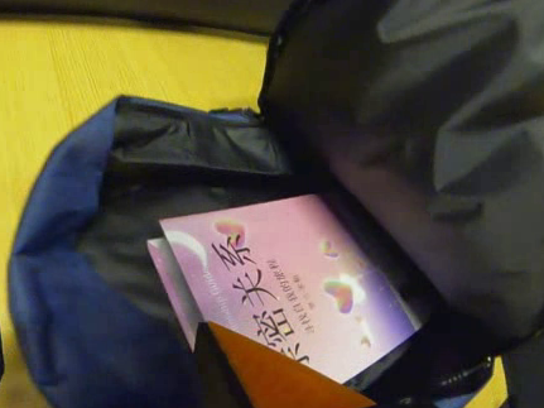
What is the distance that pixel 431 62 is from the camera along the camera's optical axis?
19.2cm

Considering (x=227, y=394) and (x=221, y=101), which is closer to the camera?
(x=227, y=394)

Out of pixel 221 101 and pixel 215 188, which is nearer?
pixel 215 188

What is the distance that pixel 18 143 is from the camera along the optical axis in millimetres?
260

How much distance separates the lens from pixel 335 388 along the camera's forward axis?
0.109 metres

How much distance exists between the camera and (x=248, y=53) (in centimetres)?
50.4

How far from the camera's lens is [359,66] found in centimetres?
21.7

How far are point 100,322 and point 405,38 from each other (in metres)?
0.233

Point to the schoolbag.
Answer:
[88, 353]

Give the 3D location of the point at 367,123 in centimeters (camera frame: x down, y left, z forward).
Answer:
(-5.1, -6.0, 23.5)

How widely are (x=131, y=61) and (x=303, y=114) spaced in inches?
8.74

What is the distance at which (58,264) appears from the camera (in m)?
0.193

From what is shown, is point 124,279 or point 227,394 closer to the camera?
point 227,394

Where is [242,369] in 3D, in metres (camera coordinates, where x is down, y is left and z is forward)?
(0.058, 0.005, 0.117)

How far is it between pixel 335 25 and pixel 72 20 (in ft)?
1.017

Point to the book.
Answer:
(297, 283)

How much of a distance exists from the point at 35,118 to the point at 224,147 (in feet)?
0.529

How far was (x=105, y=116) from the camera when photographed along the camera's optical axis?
0.204m

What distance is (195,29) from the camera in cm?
46.6
